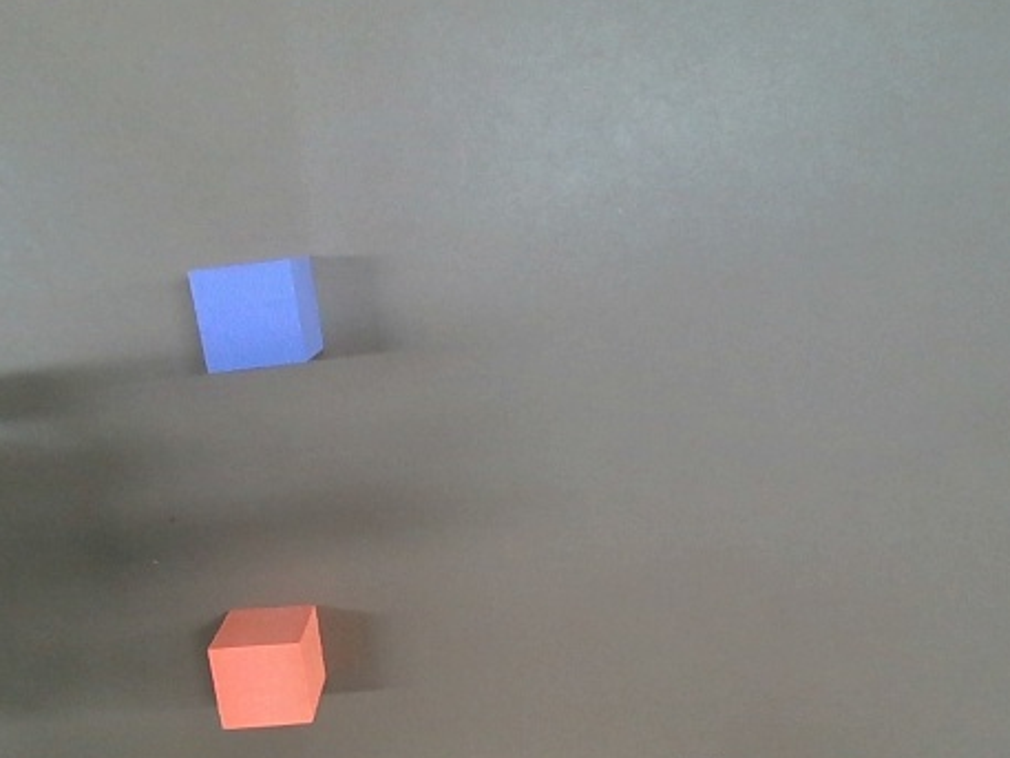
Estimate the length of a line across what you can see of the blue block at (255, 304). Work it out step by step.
Actual size ≈ 5.9 cm
Endpoints: (250, 263), (263, 366)
Size in pixels = √((263 − 250)² + (366 − 263)²) = 104 px
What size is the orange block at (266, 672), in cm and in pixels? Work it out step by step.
Actual size ≈ 8.0 cm
Endpoints: (263, 608), (270, 724)
Size in pixels = √((270 − 263)² + (724 − 608)²) = 116 px
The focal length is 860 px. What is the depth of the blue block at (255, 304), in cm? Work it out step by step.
Depth = focal length × actual size / size in pixels = 860 × 5.9 / 104 = 48.8 cm
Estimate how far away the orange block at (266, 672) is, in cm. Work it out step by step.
Depth = focal length × actual size / size in pixels = 860 × 8.0 / 116 = 59.3 cm
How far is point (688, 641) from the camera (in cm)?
62.1
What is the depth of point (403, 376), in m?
0.57
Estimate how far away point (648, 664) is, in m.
0.63
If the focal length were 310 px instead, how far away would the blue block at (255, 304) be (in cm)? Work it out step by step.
Depth = focal length × actual size / size in pixels = 310 × 5.9 / 104 = 17.6 cm
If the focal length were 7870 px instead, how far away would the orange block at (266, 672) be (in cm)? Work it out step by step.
Depth = focal length × actual size / size in pixels = 7870 × 8.0 / 116 = 542.8 cm
